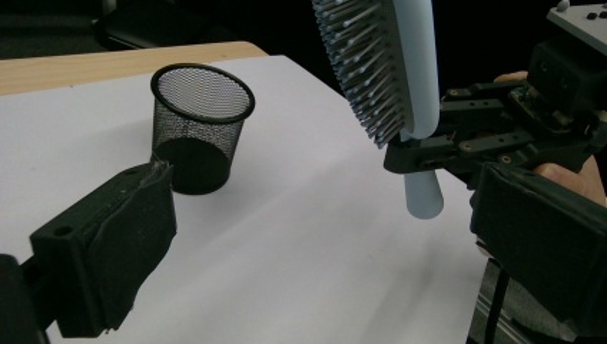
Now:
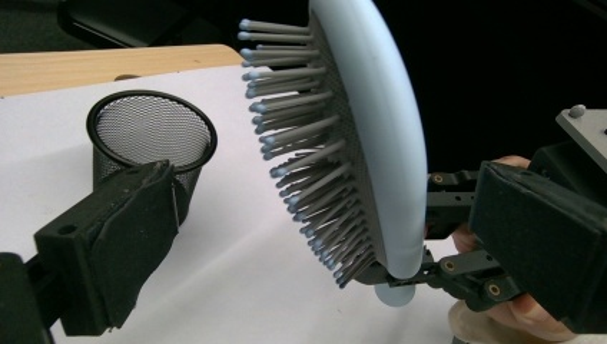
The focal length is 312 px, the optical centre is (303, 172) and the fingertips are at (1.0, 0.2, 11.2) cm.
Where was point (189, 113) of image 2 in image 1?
[229, 82]
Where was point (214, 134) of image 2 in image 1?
[251, 96]
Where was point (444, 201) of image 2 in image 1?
[460, 106]
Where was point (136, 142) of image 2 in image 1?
[188, 103]
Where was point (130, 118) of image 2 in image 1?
[181, 85]
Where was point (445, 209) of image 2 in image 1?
[461, 114]
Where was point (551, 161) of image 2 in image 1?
[548, 53]
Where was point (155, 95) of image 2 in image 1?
[199, 67]
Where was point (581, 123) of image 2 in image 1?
[568, 14]
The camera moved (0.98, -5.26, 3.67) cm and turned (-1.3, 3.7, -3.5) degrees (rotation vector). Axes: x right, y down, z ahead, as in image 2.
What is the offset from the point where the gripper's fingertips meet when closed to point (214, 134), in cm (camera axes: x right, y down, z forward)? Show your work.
Same point in image 1: (251, 96)
Lens distortion: small
Corrected for the turn = (251, 96) rotated by (1.3, -3.7, 3.5) degrees = (235, 84)
Disparity in y = 84 − 134 = -50 px
Pixels from centre = 84 − 172 = -88 px
Depth = (focal length × move down − pixels from centre × move ahead) ÷ disparity = (312 × (-5.26) − (-88) × 3.67) ÷ (-50) = (-1641.12 − (-322.96)) ÷ (-50) = -1318.16 ÷ (-50) = 26.4 cm
Right of the camera = (x − centre x) × depth ÷ focal length = (214 − 303) × 26.4 ÷ 312 = -7.5 cm
Down from the camera = (y − centre y) × depth ÷ focal length = (134 − 172) × 26.4 ÷ 312 = -3.2 cm
From the fingertips = (right, down, depth) − fingertips = (-7.5, -3.2, 26.4) − (1.0, 0.2, 11.2) = (-8.5, -3.4, 15.2) cm
Between the fingers? no
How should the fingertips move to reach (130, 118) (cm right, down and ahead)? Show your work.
Same point in image 1: (181, 85)
Lens distortion: small
Corrected for the turn = (181, 85) rotated by (1.3, -3.7, 3.5) degrees = (162, 67)
Disparity in y = 67 − 118 = -51 px
Pixels from centre = 67 − 172 = -105 px
Depth = (focal length × move down − pixels from centre × move ahead) ÷ disparity = (312 × (-5.26) − (-105) × 3.67) ÷ (-51) = (-1641.12 − (-385.35)) ÷ (-51) = -1255.77 ÷ (-51) = 24.6 cm
Right of the camera = (x − centre x) × depth ÷ focal length = (130 − 303) × 24.6 ÷ 312 = -13.6 cm
Down from the camera = (y − centre y) × depth ÷ focal length = (118 − 172) × 24.6 ÷ 312 = -4.3 cm
From the fingertips = (right, down, depth) − fingertips = (-13.6, -4.3, 24.6) − (1.0, 0.2, 11.2) = (-14.6, -4.5, 13.4) cm
Between the fingers? no
